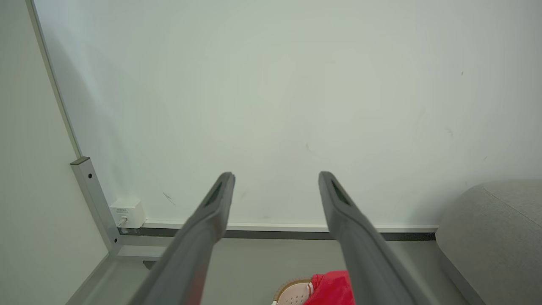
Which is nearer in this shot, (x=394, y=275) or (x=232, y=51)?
(x=394, y=275)

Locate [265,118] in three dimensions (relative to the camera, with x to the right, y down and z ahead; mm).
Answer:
(-17, -123, 611)

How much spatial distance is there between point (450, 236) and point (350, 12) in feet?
2.25

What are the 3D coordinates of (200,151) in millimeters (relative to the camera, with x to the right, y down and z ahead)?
(-224, -29, 655)

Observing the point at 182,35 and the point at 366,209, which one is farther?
the point at 366,209

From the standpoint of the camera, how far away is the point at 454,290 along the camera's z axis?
60.4cm

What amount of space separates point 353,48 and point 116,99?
67.5 centimetres

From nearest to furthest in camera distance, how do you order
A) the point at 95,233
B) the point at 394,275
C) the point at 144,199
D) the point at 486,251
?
the point at 394,275
the point at 486,251
the point at 95,233
the point at 144,199

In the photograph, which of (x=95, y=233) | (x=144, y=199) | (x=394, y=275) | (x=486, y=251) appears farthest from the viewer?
(x=144, y=199)

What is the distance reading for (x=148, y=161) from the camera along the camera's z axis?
672 millimetres

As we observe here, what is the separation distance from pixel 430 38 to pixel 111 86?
87.3 centimetres

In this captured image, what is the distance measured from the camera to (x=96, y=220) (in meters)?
0.57

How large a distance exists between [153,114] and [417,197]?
91.2cm

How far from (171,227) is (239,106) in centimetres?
52.1

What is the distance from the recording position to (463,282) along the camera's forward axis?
1.797 ft

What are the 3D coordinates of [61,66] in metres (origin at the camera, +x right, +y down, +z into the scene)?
(-0.589, -0.265, 0.552)

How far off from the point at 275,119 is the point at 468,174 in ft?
2.25

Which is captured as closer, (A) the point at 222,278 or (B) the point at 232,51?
(B) the point at 232,51

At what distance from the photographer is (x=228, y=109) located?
601mm

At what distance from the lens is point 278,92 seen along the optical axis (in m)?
0.58

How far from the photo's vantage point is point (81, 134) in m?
0.63

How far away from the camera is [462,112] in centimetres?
59.5

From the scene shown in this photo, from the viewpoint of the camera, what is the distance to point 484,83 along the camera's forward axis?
559 mm
